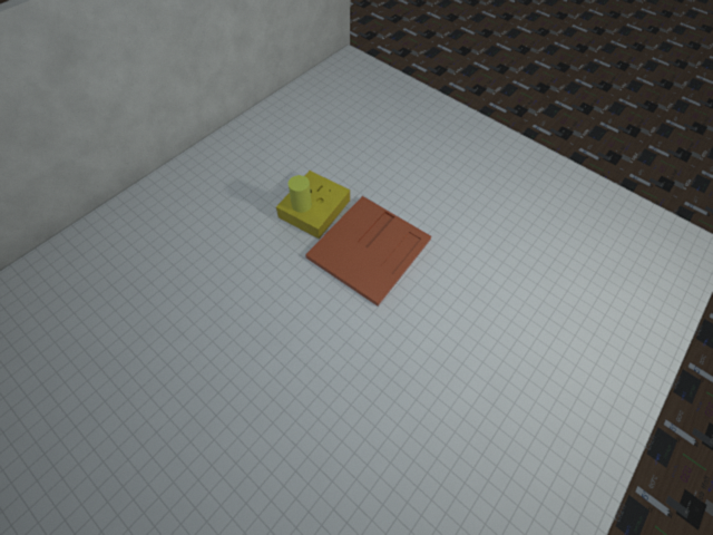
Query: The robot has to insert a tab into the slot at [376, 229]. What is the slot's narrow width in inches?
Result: 1 in.
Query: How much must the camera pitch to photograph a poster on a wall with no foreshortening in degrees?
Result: 59°.
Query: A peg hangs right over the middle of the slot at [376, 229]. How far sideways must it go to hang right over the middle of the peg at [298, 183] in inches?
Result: 6 in.
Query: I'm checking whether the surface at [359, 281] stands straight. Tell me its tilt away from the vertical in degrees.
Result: 89°.
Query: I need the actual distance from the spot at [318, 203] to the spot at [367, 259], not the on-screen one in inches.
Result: 6 in.
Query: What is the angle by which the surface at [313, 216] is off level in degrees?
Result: 0°.
